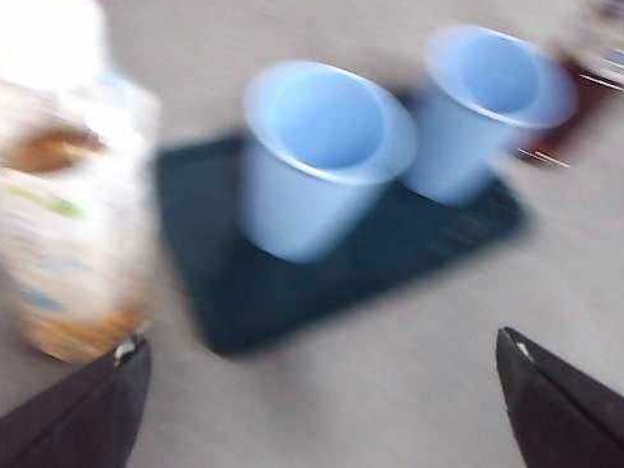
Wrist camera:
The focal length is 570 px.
Suppose a robot must pull the cap at [38, 34], not push it, so it ends up further off-centre in the image. Which side of the cap at [38, 34] should the gripper hold, left or right?
[A] right
[B] left
[B]

Could the gripper sweep through the whole right half of the photo and hit the bottle at [50, 132]?
[A] no
[B] yes
[A]

